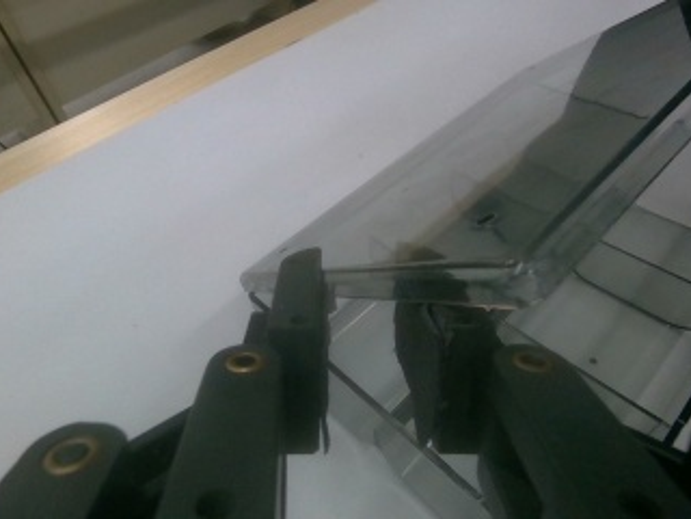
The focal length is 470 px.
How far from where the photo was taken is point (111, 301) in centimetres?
22.7

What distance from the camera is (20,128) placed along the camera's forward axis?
122.4 cm

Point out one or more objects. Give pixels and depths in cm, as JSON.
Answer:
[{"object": "divided tray", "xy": [653, 269], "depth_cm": 21.7}]

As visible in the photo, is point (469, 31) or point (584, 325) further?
point (469, 31)

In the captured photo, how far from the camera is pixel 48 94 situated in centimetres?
124.2

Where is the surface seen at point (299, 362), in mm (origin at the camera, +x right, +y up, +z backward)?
(-8, -17, -78)

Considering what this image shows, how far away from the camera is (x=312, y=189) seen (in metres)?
0.27

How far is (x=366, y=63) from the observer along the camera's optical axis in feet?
1.21

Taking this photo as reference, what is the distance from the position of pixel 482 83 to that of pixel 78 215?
0.28 meters

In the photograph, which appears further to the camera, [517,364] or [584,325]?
[584,325]

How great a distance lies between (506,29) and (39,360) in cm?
40.0

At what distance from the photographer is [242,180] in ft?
0.93

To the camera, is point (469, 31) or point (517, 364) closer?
point (517, 364)

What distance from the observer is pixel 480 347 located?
0.251ft

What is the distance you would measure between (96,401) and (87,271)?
0.08 m

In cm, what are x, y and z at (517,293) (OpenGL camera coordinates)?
(2.7, -0.5, -7.6)

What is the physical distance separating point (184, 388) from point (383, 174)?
160 millimetres

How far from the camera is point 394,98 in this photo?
1.088ft
